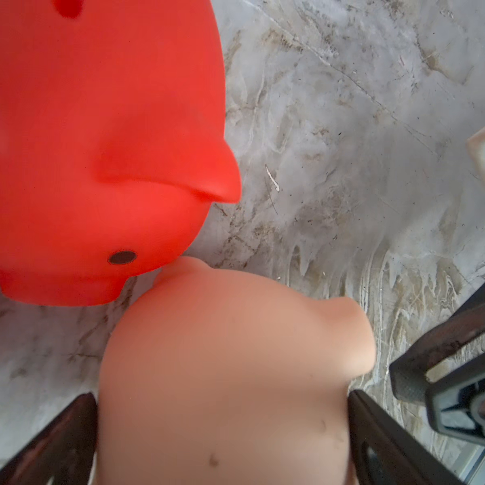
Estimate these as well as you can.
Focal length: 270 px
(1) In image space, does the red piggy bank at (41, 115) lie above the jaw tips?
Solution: Yes
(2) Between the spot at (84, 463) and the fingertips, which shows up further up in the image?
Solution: The fingertips
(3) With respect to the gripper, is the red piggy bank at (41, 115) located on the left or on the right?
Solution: Left
